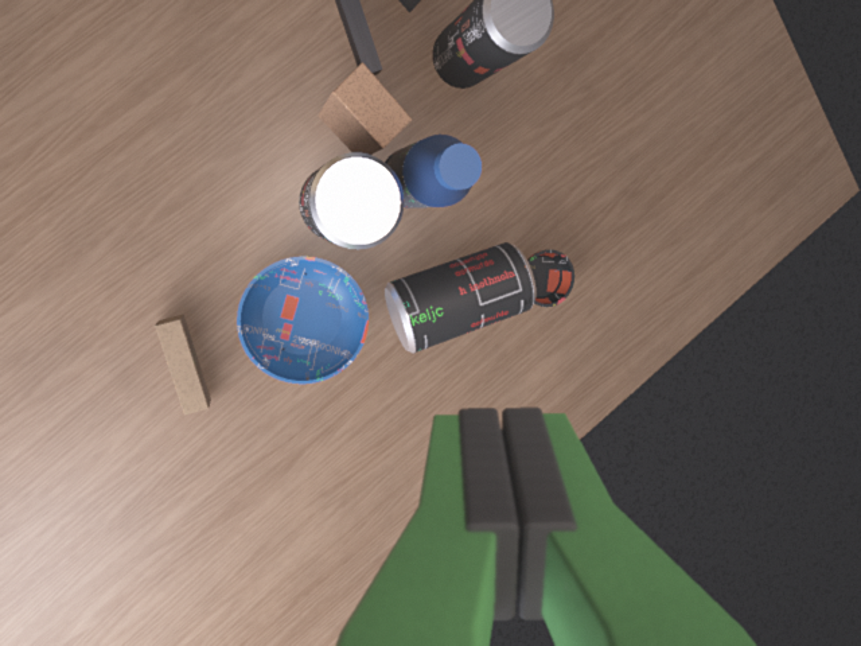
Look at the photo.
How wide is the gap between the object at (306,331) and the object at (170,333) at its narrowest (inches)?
about 1.6 inches
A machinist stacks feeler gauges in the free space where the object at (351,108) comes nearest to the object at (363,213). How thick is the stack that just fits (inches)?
about 0.4 inches
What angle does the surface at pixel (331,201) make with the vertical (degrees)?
about 90 deg
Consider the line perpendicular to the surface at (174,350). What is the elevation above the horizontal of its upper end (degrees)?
about 90 deg
